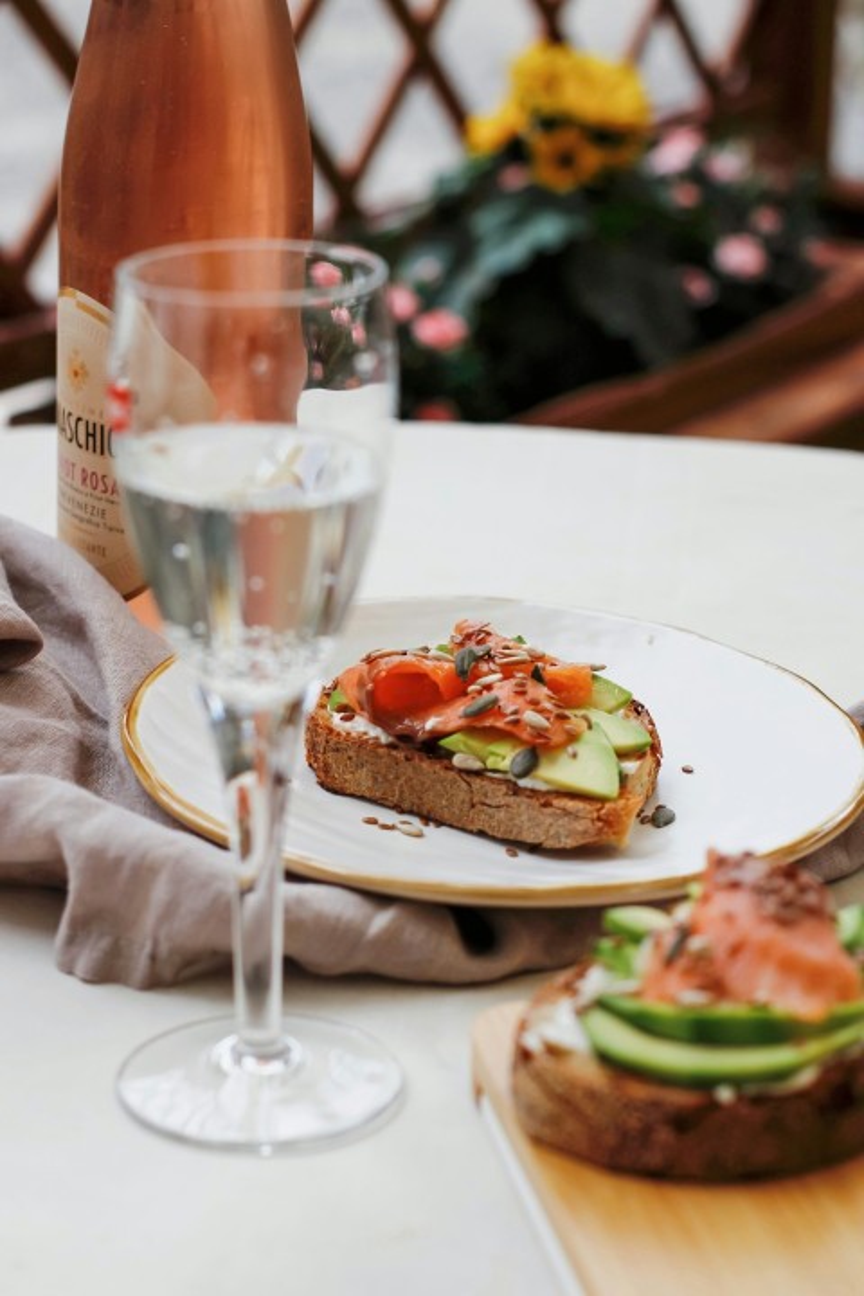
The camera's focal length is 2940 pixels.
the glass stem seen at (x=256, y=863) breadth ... 1 centimetre
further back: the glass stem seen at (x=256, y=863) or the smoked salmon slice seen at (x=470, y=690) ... the smoked salmon slice
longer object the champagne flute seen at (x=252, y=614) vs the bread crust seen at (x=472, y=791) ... the champagne flute
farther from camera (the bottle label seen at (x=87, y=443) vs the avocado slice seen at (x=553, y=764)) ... the bottle label
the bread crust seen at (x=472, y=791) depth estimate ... 82 centimetres
